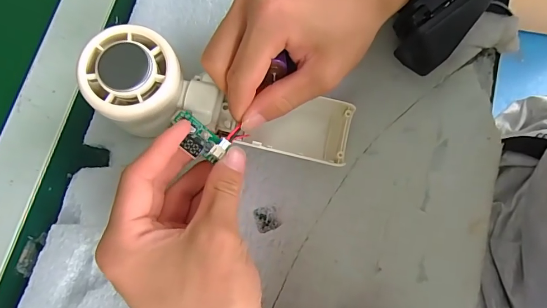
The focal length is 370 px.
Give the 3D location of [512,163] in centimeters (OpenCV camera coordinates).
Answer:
(24.3, 0.9, 37.2)

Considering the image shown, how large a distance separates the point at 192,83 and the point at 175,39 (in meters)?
0.064

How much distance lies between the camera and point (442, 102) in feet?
0.864

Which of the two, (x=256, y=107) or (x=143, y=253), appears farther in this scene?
(x=256, y=107)

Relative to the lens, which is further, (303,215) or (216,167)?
(303,215)

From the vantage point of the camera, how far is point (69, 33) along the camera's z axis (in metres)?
0.279

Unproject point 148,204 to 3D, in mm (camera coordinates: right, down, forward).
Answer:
(-62, 25, 181)

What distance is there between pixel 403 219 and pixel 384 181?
0.092 ft

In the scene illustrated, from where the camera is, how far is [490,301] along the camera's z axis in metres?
0.338

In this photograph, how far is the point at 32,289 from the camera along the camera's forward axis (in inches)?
9.16

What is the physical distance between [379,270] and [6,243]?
0.832 feet

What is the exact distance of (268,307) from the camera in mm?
233

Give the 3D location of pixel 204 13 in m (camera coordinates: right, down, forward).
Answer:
(-0.052, -0.106, 0.275)

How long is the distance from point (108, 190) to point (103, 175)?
0.011 metres

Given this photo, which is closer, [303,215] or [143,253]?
[143,253]

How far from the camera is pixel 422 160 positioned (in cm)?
25.3

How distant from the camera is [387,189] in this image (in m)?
0.250

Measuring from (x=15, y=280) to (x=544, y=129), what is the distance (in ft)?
1.603

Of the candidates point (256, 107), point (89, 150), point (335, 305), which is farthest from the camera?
point (89, 150)

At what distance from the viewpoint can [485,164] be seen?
25.0 cm

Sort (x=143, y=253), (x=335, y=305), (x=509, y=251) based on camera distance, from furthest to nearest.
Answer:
(x=509, y=251) > (x=335, y=305) > (x=143, y=253)

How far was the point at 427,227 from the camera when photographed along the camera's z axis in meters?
0.242

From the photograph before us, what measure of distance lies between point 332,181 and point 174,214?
0.351 feet
